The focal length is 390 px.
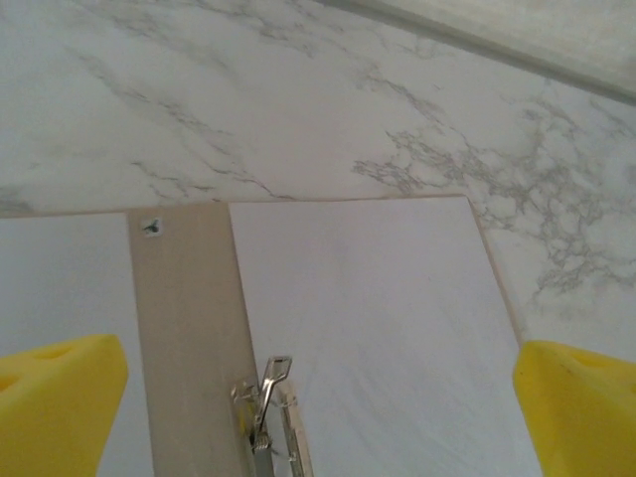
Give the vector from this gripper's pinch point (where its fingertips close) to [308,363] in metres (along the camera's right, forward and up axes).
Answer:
(-0.006, 0.137, -0.046)

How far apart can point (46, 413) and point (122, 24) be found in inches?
10.60

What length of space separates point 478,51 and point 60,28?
0.40 m

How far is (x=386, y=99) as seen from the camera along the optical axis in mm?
342

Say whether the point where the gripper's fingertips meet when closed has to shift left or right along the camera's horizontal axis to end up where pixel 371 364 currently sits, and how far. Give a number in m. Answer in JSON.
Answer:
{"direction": "right", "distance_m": 0.034}

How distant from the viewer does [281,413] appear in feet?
0.67

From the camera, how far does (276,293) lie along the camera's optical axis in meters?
0.24

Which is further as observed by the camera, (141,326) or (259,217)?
(259,217)

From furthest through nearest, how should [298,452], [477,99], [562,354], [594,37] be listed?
[594,37]
[477,99]
[298,452]
[562,354]

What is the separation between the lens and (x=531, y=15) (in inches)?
16.63

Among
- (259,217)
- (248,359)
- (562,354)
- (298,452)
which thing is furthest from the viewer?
(259,217)

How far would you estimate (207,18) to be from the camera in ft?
0.95

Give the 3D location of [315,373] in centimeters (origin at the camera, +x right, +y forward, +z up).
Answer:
(-0.1, 23.1, -8.1)

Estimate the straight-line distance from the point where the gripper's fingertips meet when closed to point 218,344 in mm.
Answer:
134

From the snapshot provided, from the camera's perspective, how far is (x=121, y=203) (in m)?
0.22

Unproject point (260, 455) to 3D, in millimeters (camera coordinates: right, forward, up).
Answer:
(-29, 200, -113)

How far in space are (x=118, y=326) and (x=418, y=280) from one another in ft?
0.65

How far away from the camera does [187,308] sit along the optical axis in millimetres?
214

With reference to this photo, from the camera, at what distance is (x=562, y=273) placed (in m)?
0.36

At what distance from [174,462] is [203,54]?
257mm

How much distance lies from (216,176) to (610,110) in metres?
0.56

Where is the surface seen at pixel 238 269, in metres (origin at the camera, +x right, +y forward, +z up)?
(-0.047, 0.233, -0.020)

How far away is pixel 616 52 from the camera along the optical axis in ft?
1.61

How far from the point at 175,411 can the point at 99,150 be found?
15.2 centimetres

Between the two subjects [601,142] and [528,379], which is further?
[601,142]

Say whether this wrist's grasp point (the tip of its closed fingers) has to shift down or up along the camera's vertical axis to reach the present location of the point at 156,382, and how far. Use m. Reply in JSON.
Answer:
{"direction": "down", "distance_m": 0.044}

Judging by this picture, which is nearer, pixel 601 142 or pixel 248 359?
pixel 248 359
